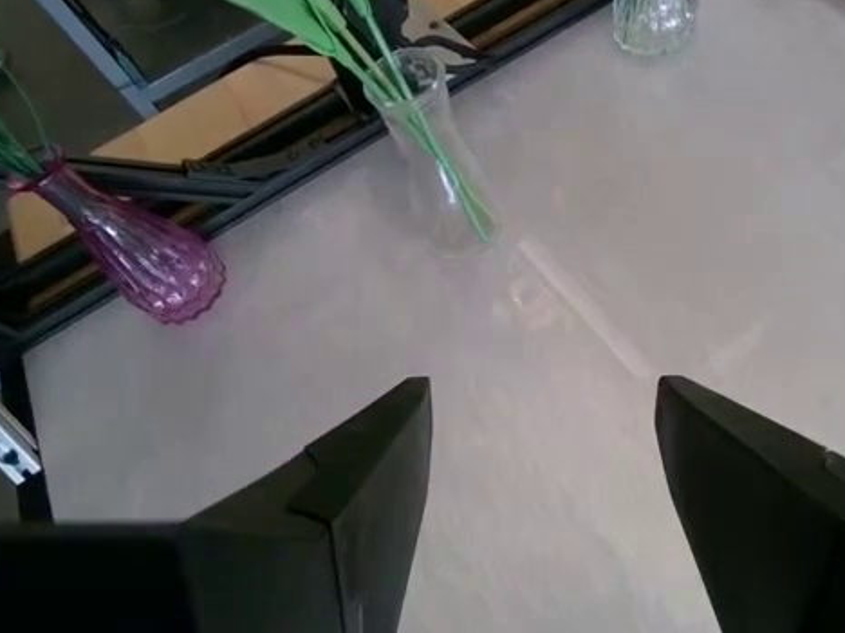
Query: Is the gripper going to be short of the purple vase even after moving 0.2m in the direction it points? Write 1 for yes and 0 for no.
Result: 1
